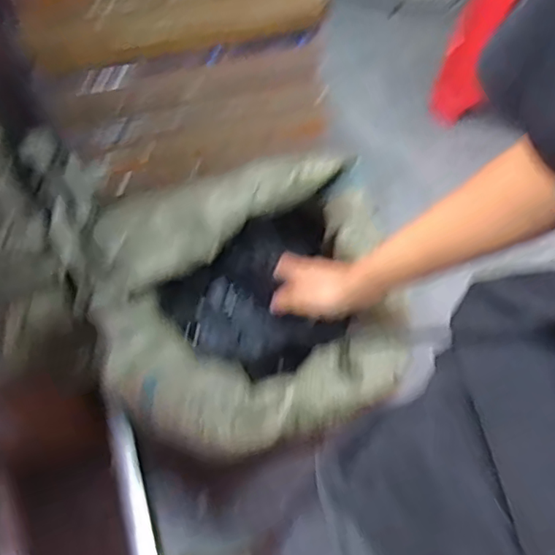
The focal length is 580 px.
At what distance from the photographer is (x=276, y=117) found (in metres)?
1.051

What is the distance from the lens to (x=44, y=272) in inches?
27.35

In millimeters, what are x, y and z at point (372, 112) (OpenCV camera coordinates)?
(238, -415, 1485)

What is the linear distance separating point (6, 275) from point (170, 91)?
43.1 cm

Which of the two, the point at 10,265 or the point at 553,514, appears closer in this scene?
the point at 553,514

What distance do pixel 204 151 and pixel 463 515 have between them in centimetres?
84.6

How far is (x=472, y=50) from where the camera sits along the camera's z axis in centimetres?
132.5

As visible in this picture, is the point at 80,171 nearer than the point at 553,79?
No

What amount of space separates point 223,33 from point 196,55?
0.173 ft

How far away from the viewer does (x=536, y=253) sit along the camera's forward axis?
425 millimetres

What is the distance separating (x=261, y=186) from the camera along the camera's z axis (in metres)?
0.695

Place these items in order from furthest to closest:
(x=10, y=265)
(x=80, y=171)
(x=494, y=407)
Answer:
(x=80, y=171) → (x=10, y=265) → (x=494, y=407)

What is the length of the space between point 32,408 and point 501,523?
28.22 inches

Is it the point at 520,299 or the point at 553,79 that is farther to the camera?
the point at 520,299

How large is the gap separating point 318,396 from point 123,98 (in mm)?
629

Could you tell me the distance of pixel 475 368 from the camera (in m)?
0.360

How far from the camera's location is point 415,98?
5.009 feet

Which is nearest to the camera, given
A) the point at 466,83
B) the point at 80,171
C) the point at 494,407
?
the point at 494,407

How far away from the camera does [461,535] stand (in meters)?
0.317

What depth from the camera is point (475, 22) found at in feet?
4.243

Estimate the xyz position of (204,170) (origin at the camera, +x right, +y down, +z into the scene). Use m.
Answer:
(-0.137, -0.196, 1.072)

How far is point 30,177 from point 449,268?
2.288 feet

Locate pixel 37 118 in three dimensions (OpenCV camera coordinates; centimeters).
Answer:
(-35.6, -23.4, 85.2)
